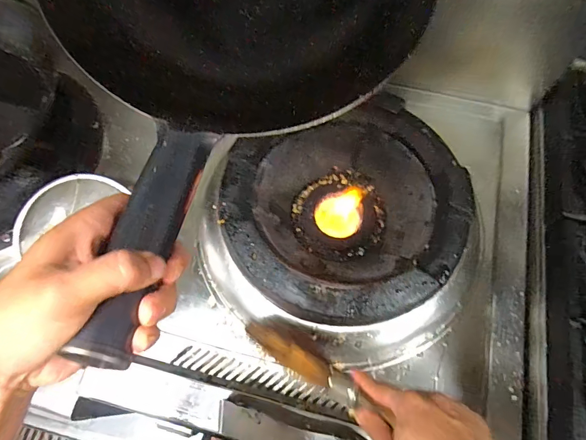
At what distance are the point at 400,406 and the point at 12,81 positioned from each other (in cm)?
83.4

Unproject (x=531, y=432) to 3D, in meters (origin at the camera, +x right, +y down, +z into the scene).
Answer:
(0.311, 0.277, 0.506)

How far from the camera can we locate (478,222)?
68.2 cm

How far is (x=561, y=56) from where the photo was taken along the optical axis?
0.710 m

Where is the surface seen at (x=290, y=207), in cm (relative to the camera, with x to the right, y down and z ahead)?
(-0.4, -2.3, 69.8)

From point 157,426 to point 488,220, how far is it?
2.158 ft

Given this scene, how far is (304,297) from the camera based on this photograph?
52.9cm

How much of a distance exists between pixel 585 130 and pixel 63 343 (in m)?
0.819

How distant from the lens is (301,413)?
22.12 inches

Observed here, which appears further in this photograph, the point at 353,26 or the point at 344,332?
the point at 344,332

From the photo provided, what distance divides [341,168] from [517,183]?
1.028 feet

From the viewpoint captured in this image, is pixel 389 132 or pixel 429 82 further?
pixel 429 82

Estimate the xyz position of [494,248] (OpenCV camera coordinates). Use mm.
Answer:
(341, 48, 655)

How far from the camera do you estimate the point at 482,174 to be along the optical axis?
2.389ft

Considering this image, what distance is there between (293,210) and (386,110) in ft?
0.796

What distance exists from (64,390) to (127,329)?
442 mm

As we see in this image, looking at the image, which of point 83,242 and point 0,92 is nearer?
point 83,242

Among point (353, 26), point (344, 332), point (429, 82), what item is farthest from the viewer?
point (429, 82)

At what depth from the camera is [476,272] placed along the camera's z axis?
66.0cm

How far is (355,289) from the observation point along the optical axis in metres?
0.528

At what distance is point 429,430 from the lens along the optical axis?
37.2 centimetres

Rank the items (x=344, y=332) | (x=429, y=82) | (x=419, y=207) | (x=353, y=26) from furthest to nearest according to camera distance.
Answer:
(x=429, y=82) > (x=419, y=207) > (x=344, y=332) > (x=353, y=26)

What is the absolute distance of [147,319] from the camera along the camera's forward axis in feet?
0.709
